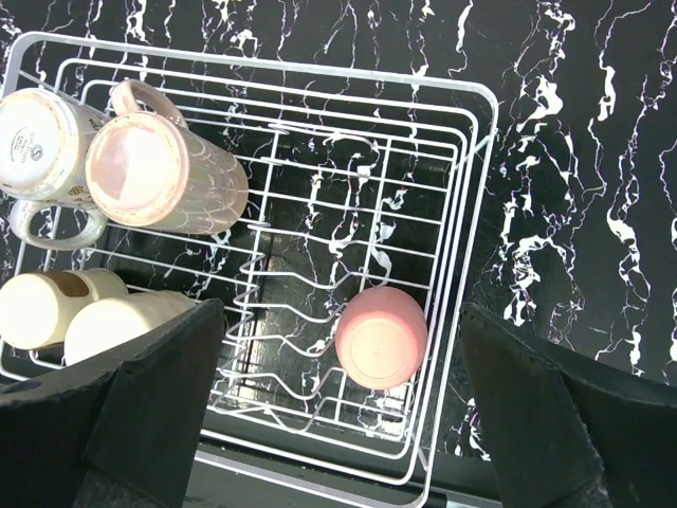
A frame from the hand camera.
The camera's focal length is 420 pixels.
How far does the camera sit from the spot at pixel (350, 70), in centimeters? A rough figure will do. 32 cm
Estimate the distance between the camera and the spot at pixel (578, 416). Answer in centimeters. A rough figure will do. 7 cm
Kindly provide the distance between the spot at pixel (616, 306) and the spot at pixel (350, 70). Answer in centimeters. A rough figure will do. 31 cm
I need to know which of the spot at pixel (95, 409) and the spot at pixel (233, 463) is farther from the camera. the spot at pixel (233, 463)
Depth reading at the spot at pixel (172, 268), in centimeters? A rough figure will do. 44 cm
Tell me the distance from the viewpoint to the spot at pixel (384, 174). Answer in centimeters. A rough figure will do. 41 cm
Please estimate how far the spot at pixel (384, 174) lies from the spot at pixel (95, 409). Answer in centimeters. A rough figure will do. 36 cm
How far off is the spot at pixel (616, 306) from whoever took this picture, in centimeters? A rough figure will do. 37 cm
